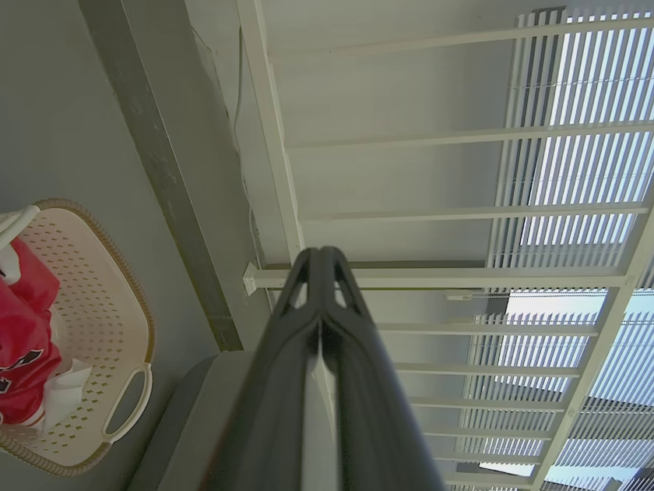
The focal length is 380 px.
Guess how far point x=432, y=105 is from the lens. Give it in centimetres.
about 101.6 centimetres

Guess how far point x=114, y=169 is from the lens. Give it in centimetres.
about 67.1 centimetres

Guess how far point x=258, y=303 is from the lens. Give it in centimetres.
about 123.7 centimetres

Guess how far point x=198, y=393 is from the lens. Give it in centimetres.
about 76.1 centimetres

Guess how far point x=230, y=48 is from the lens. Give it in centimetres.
about 92.6 centimetres

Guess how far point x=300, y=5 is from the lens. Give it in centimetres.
about 85.8 centimetres

